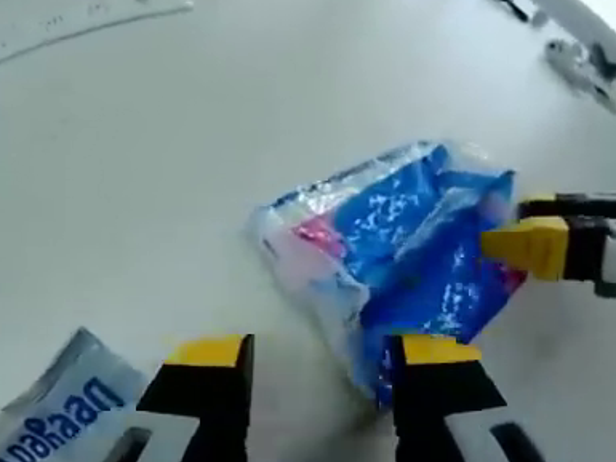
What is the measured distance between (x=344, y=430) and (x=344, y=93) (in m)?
0.204

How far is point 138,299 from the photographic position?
12.6 centimetres

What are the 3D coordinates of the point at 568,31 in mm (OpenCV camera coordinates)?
(1507, -1082, 1252)

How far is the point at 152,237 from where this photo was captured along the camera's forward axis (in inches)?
5.53

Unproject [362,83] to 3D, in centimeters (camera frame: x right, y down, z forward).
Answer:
(4.1, -10.9, 23.4)

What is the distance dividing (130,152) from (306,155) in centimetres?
9.6

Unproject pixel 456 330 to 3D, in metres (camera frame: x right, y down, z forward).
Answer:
(0.069, 0.048, 0.144)

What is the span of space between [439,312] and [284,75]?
0.579 ft

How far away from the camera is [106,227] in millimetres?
135

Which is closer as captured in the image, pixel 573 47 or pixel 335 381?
pixel 335 381

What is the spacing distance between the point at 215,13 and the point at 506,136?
27.9 centimetres

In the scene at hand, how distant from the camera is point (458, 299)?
0.149m

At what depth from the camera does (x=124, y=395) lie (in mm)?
94

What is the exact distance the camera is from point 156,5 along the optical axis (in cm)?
22.4

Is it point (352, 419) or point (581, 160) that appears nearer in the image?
point (352, 419)

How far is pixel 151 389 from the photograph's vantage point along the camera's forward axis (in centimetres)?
7.8

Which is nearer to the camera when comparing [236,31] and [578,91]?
[236,31]

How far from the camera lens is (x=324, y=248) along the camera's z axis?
0.134 metres

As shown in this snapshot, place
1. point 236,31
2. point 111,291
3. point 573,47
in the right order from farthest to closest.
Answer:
point 573,47, point 236,31, point 111,291

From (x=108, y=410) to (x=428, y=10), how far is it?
1.704 feet

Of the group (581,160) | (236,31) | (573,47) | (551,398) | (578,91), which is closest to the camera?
(551,398)

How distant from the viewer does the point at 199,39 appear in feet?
0.697

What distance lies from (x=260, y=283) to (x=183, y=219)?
0.149 ft
